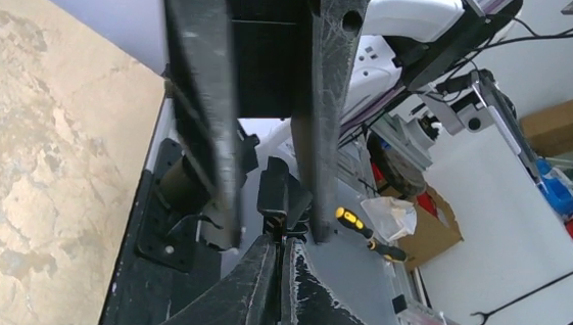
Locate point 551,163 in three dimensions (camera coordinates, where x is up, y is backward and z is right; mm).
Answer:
(-3, -2770, 1723)

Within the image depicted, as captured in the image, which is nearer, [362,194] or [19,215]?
[19,215]

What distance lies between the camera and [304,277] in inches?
4.08

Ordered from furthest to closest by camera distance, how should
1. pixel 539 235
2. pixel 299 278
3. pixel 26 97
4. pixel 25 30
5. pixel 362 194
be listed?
pixel 539 235
pixel 362 194
pixel 25 30
pixel 26 97
pixel 299 278

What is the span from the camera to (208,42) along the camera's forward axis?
151mm

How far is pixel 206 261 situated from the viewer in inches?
21.25

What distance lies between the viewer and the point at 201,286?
51.1cm

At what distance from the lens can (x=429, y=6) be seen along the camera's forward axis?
410mm

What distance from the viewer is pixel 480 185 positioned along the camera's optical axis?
282.5 centimetres

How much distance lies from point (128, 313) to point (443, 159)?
296.2cm

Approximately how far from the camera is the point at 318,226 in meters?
0.155

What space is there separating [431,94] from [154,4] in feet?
1.666

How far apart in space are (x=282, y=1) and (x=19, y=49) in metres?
0.496

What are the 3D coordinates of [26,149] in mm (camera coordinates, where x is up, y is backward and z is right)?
(13, -465, -271)

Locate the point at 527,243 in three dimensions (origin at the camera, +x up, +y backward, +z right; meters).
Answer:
(-0.472, -2.469, 1.403)

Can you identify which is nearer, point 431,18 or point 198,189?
point 431,18

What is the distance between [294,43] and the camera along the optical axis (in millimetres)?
181

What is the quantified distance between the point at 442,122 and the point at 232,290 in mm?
824

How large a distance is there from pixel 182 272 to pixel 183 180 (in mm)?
105

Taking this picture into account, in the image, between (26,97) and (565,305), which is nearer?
(26,97)

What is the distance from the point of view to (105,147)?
0.546 metres

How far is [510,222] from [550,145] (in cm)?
60.9

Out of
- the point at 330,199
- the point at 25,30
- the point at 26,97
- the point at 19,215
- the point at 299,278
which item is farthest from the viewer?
the point at 25,30
